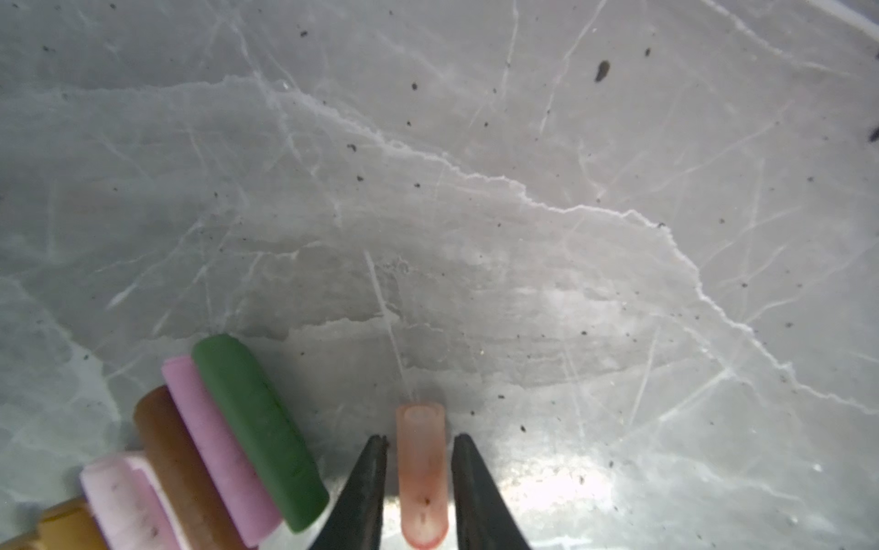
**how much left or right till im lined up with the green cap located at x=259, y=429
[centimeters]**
left by 4.5 cm

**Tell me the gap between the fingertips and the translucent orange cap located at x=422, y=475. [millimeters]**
5 mm

